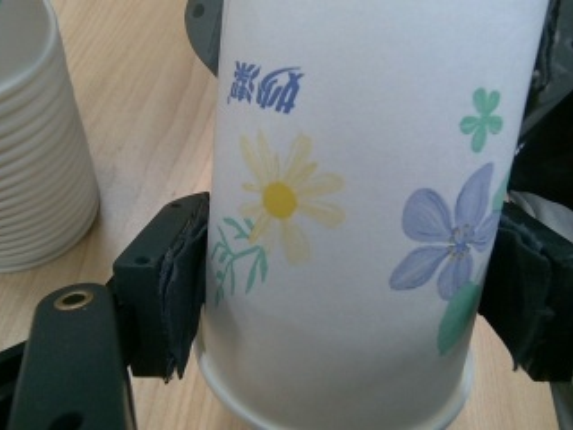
For this photo, is the point at (61, 160) or the point at (548, 140) closer to the camera? -> The point at (61, 160) is closer to the camera.
what depth is the point at (126, 61) at -> The camera is 0.253 m from the point at (126, 61).
camera to the point at (188, 242) distance pls -> About 0.077 m from the camera.
Need depth of the point at (169, 257) from the camera. -> 0.070 m.
What's the depth of the point at (45, 246) in this frame? -> Depth: 0.168 m.
what is distance between the point at (61, 160) and the point at (169, 257) -> Straight line: 0.101 m.
